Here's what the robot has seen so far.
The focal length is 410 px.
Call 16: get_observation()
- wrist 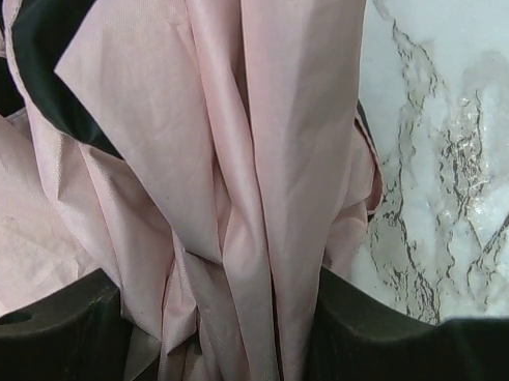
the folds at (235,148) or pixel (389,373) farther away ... the folds at (235,148)
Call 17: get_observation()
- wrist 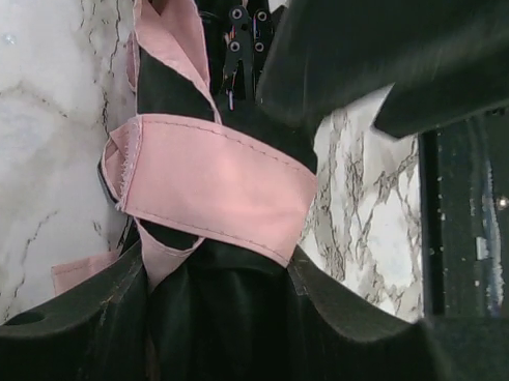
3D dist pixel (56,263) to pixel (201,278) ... 2 in
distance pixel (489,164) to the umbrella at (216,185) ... 11 in
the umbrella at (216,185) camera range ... 4 in
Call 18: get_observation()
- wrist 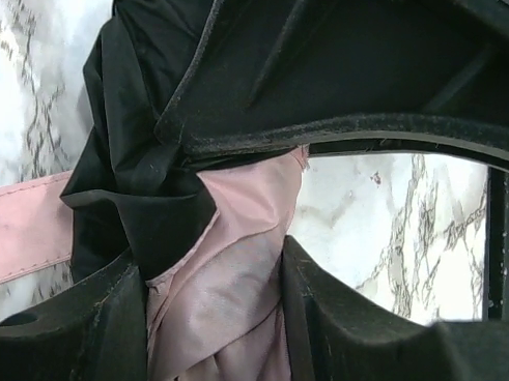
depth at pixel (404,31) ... 3 in
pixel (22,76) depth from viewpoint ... 5 in
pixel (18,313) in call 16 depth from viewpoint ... 3 in
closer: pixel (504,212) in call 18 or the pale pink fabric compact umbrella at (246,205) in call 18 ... the pale pink fabric compact umbrella at (246,205) in call 18
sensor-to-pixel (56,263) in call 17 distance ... 5 in
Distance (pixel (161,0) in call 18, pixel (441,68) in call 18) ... 3 in
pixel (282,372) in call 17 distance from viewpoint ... 4 in
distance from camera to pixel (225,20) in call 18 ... 4 in
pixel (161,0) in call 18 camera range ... 5 in
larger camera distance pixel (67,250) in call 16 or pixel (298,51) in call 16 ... pixel (67,250) in call 16
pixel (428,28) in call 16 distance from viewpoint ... 6 in
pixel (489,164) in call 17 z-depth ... 12 in
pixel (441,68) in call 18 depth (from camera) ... 3 in
